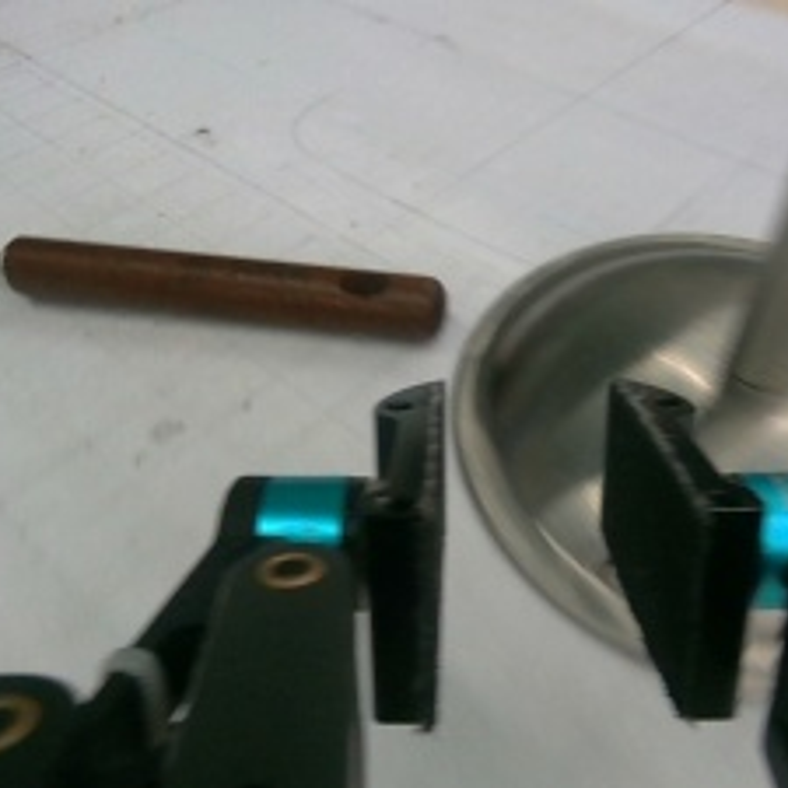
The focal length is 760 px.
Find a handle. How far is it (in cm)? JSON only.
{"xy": [222, 285], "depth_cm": 20.9}
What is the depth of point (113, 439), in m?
0.19
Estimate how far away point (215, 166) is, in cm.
27.2
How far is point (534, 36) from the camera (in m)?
0.34
